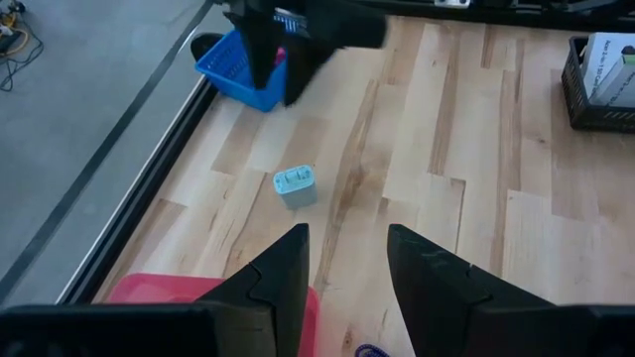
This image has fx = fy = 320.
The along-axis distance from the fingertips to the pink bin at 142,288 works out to 15.0cm.
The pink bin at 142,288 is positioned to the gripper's left.
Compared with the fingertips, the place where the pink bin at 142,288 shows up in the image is lower.
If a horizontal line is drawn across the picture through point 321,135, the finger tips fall below it.
